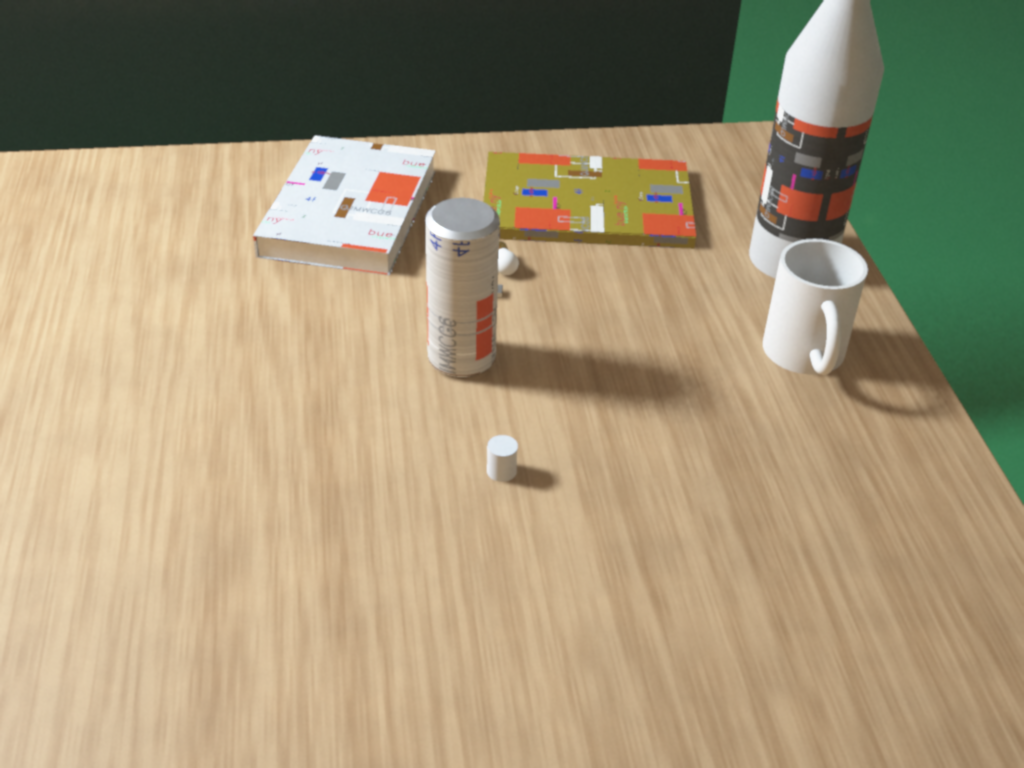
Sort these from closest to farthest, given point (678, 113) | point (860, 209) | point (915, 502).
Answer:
point (915, 502) → point (678, 113) → point (860, 209)

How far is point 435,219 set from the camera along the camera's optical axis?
34.92 inches

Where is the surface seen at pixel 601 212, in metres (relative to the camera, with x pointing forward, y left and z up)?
(1.124, -0.081, 0.154)

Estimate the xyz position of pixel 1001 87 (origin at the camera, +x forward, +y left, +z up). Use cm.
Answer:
(302.4, -118.6, 71.8)

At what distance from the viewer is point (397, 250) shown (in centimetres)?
108.5

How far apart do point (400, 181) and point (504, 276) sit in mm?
148

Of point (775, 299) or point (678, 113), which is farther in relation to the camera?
point (678, 113)

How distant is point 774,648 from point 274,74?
935 millimetres

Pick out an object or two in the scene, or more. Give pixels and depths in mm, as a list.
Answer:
- mug [814, 308]: 939 mm
- book [591, 199]: 1139 mm

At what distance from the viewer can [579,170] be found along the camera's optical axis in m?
1.18

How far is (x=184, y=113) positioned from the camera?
1439 mm

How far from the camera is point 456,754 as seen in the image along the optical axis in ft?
2.34

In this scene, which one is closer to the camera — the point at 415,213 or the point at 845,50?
the point at 845,50

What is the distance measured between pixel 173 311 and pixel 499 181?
1.071ft

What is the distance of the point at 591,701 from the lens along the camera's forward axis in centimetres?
74.2

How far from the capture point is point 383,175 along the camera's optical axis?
113.9 cm

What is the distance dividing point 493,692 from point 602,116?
93.3 cm

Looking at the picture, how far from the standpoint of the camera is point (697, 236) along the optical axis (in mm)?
1122
